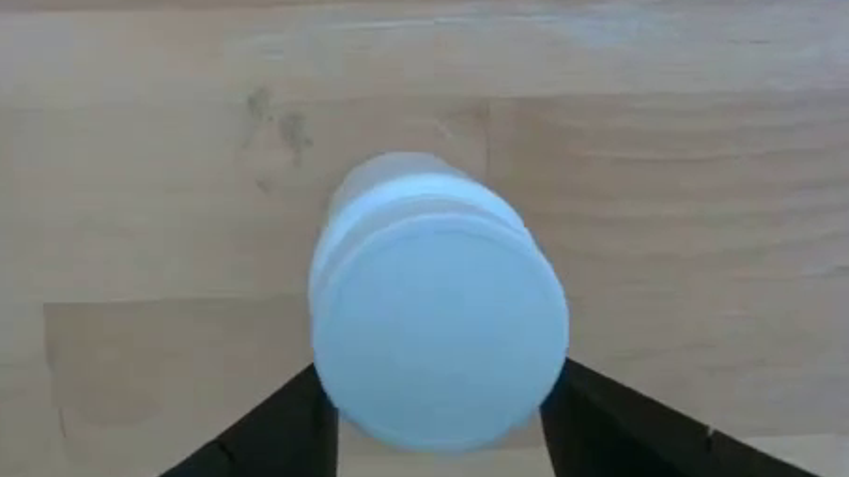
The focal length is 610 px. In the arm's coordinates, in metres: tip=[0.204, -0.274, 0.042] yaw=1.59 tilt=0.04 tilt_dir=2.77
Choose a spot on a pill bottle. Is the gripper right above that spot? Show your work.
Pill bottle: at (440, 323)
Where the gripper would land: (435, 376)
Error right in the image: about -0.002 m
Error up in the image: about 0.018 m
Image right, in the arm's axes = (cos(yaw), sin(yaw)) = (cos(1.59), sin(1.59)) = (-0.019, 1.000)
Image up, in the arm's axes = (-sin(yaw), cos(yaw)) = (-1.000, -0.019)
Move = error right * image right + error up * image up = -0.002 * (-0.019, 1.000) + 0.018 * (-1.000, -0.019) = (-0.018, -0.002) m
New position = tip + move = (0.204, -0.274) + (-0.018, -0.002) = (0.186, -0.276) m
Length of the move = sqrt((-0.018)^2 + (-0.002)^2) = 0.018 m
Lined up (within 0.02 m)? 0.018 < 0.02, so yes
